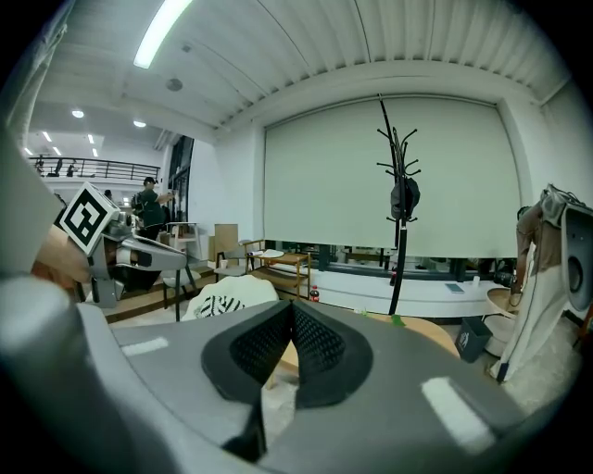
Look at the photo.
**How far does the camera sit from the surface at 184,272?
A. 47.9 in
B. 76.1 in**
A. 47.9 in

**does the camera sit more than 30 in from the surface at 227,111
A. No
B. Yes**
B. Yes

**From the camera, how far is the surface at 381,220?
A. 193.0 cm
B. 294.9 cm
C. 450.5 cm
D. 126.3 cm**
D. 126.3 cm

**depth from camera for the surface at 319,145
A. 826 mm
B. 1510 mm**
B. 1510 mm

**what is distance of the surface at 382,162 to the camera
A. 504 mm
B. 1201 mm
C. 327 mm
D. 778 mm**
B. 1201 mm

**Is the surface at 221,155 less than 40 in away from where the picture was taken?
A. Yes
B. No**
B. No

